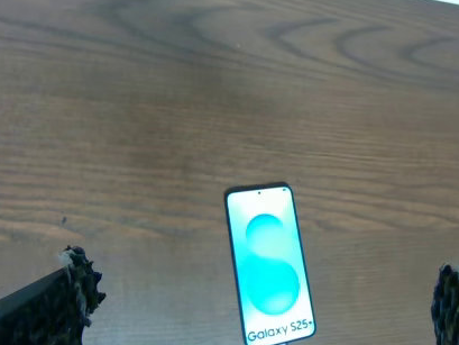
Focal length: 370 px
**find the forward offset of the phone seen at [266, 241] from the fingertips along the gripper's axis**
9.3 inches or so.

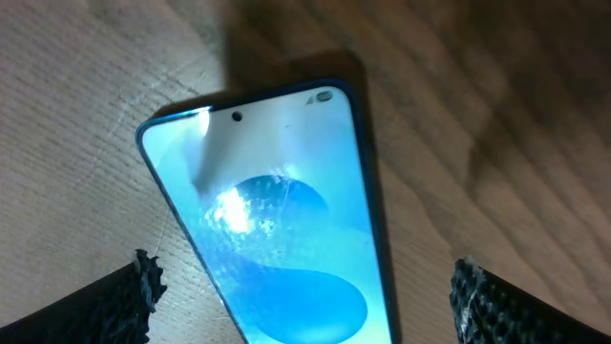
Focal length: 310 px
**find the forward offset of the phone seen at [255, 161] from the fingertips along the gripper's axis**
1.0 inches or so.

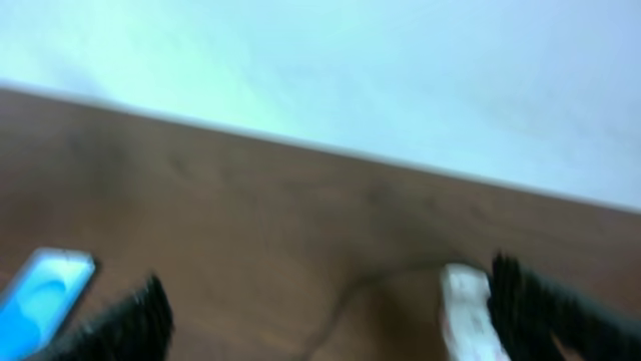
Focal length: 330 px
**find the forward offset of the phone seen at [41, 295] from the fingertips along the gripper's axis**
8.0 inches or so.

